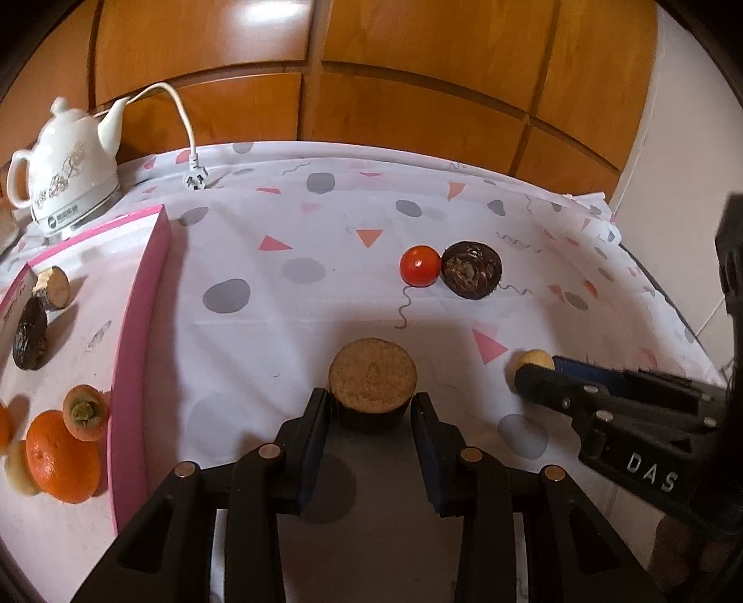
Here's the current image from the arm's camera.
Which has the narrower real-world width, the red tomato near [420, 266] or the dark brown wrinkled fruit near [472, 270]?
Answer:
The red tomato.
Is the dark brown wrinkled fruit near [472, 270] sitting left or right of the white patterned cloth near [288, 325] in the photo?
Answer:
Right.
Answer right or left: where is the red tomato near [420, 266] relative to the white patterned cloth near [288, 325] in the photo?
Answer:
Right.
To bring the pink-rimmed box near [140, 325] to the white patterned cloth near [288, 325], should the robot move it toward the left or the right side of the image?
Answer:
Right.
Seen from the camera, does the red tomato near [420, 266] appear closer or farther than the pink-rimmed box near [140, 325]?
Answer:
Farther.
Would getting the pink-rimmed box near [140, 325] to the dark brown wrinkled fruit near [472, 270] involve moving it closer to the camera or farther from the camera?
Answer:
Farther.
